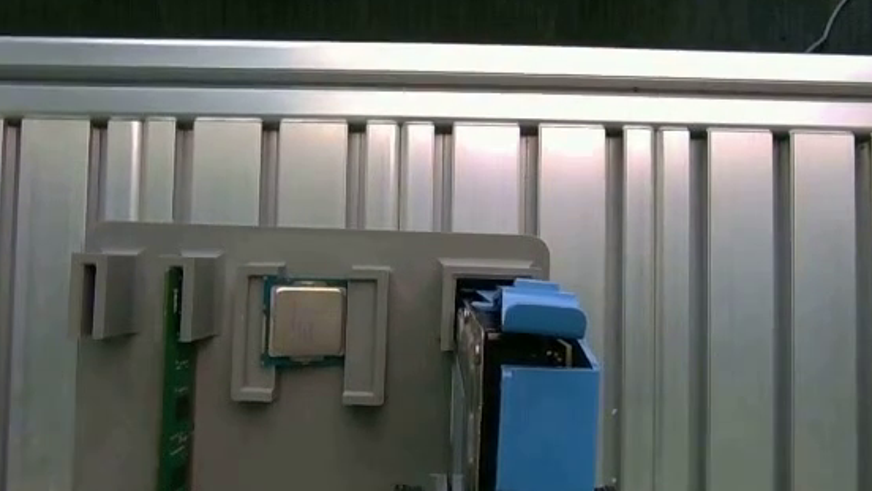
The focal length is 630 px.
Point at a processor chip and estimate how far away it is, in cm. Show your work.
Position in the image: (307, 322)
Opposite edges: (270, 322), (345, 322)
Span in the image = 345 - 270 = 75 px
Physical span: about 3.1 cm
Depth = focal length * physical span / span in the image = 630 * 3.1 / 75 = 26.0 cm
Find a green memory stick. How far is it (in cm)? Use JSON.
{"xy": [174, 422], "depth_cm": 25.1}
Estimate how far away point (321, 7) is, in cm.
108.5
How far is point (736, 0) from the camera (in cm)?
111.1
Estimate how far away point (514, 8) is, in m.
1.094
